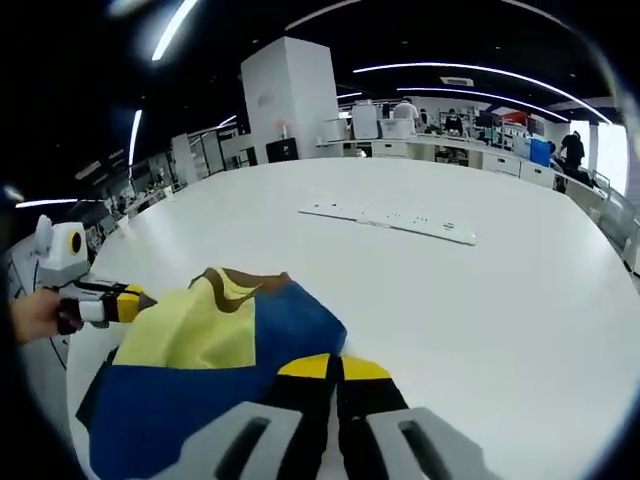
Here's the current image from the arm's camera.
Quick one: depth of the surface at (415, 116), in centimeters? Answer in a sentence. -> In camera coordinates, the surface at (415, 116) has a depth of 336.5 centimeters.
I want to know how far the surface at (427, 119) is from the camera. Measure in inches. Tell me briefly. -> The depth of the surface at (427, 119) is 185.9 inches.
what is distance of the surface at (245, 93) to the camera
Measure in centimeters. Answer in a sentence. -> In camera coordinates, the surface at (245, 93) has a depth of 229.5 centimeters.
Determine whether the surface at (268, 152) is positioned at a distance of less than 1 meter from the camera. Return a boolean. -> False
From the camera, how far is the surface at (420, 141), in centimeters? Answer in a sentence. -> The z-distance from the camera to the surface at (420, 141) is 178.4 centimeters.
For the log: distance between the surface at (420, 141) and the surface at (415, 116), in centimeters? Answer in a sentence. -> The surface at (415, 116) lies at a distance from the surface at (420, 141) of about 246.1 centimeters.
